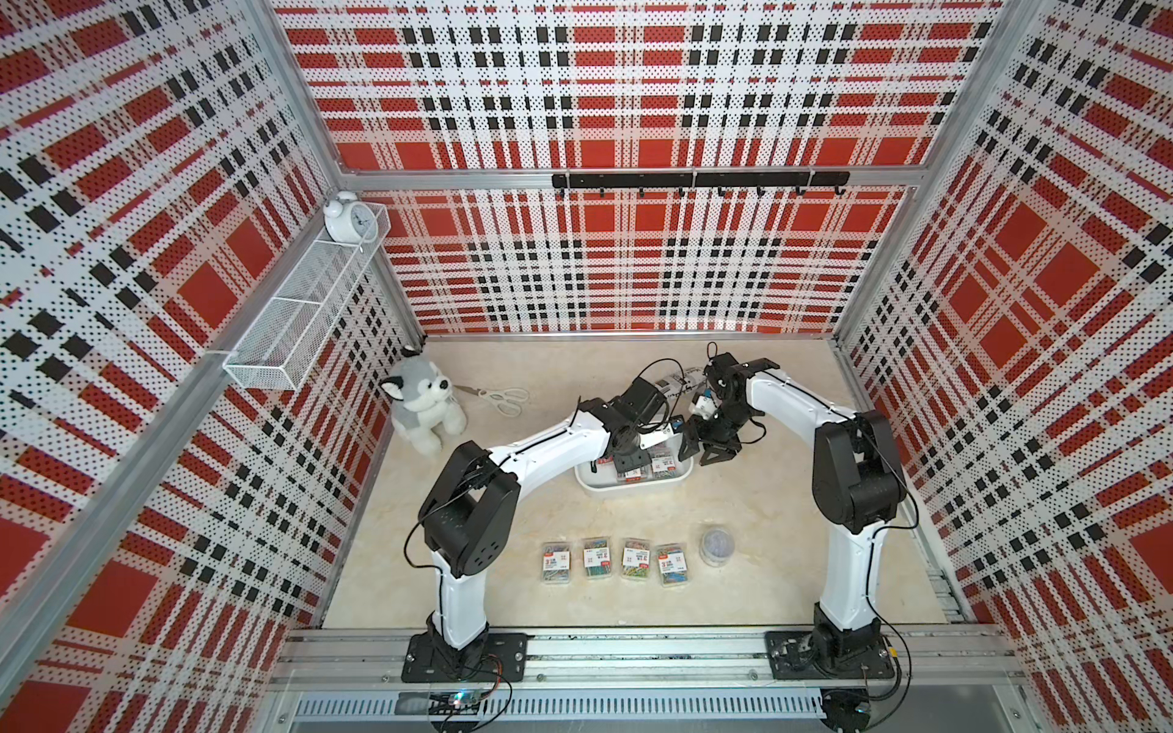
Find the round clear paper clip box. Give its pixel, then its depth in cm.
(717, 543), 84.6 cm
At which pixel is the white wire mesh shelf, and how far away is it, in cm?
(278, 348), 69.8 cm
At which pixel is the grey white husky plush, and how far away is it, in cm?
(426, 411), 93.6 cm
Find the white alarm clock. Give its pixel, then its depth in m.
(347, 219), 0.810 m
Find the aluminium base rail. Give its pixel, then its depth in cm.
(650, 655), 76.2 cm
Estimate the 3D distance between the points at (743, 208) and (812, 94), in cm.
24.1
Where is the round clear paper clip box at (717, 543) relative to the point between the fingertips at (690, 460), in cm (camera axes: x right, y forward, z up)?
3.7, -8.6, -14.0
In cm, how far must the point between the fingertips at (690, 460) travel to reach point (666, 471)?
5.4
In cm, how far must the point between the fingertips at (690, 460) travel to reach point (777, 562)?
25.0
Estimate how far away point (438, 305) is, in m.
1.201
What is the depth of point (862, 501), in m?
0.541
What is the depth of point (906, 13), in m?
0.729
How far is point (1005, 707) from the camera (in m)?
0.711
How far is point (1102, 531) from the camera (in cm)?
61.4
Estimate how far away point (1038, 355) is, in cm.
70.2
